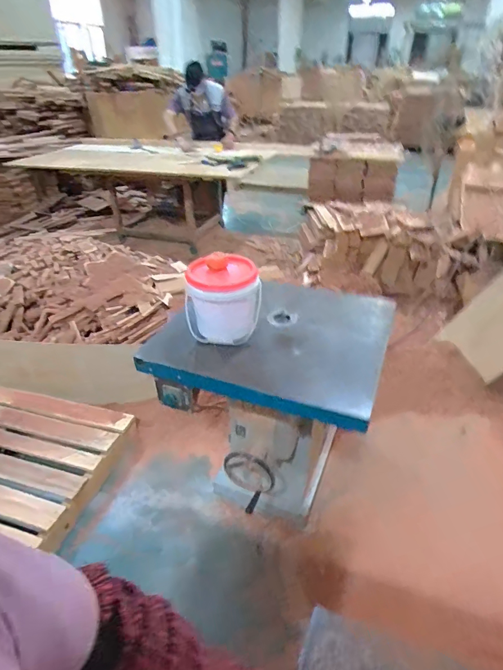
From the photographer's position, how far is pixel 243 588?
1.387 m

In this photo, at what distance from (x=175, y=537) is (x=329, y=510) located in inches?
23.91

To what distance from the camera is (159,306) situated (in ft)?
7.722

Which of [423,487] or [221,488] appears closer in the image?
[221,488]

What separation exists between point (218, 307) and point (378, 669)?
830mm

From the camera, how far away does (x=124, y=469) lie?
1.690 meters

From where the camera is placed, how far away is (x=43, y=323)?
7.644ft

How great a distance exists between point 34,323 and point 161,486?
1.273m

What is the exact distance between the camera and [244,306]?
1.121 meters

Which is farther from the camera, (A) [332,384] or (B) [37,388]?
(B) [37,388]

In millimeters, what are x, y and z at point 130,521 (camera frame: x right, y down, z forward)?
(-461, 709, 1551)

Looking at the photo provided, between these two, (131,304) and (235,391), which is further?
(131,304)

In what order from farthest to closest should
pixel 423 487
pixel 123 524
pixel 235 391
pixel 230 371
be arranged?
pixel 423 487, pixel 123 524, pixel 230 371, pixel 235 391

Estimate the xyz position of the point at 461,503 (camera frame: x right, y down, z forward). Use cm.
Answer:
(92.8, 74.7, 180.3)

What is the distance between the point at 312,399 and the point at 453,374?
1.461 m

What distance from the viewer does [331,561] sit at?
59.27 inches

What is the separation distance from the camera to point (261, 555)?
4.690 feet

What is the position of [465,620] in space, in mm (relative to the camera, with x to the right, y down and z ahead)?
(749, 1001, 1431)

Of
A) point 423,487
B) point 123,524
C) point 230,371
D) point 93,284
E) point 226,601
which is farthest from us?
point 93,284

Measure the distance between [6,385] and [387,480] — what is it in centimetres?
187.1

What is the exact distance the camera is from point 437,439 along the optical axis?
6.498ft

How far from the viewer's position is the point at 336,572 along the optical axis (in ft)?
4.875

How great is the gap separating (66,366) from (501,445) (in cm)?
210.5
